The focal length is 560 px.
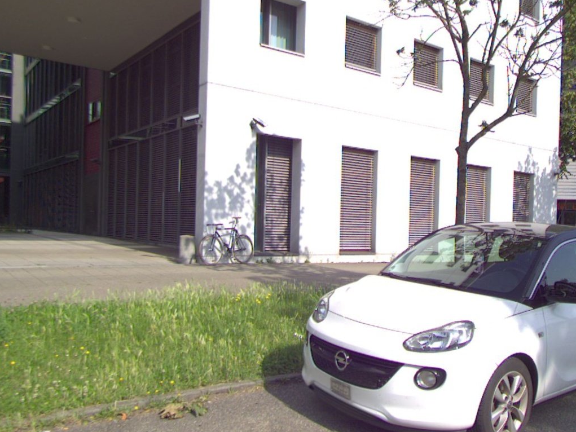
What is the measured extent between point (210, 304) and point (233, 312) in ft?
0.91

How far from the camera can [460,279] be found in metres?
4.16

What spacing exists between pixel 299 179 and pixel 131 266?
4.96 meters

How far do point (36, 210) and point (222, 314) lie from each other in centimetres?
3476

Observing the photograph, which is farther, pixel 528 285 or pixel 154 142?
pixel 154 142

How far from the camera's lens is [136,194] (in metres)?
21.6

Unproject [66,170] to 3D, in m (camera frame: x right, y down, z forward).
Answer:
(-11.51, -2.28, 30.66)

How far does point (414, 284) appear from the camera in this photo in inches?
163

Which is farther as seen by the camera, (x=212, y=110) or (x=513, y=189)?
(x=513, y=189)

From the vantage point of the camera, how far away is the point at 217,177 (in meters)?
13.4

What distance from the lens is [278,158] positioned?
15.2m

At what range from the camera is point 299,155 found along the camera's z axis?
14777 millimetres

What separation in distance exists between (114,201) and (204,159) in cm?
1190

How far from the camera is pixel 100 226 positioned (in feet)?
83.1

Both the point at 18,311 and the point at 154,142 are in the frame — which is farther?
the point at 154,142

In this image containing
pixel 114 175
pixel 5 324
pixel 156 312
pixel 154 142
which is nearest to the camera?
pixel 5 324

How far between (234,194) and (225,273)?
2.81 meters

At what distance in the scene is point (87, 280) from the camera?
9649mm

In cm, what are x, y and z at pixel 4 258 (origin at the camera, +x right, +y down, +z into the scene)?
(-611, 91, 1276)

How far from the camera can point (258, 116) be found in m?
13.8

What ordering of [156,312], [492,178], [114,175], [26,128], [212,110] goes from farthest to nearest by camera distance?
[26,128] > [114,175] > [492,178] > [212,110] > [156,312]

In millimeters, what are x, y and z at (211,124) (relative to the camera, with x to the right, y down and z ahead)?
(-1729, -2040, 13254)

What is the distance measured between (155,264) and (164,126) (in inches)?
322
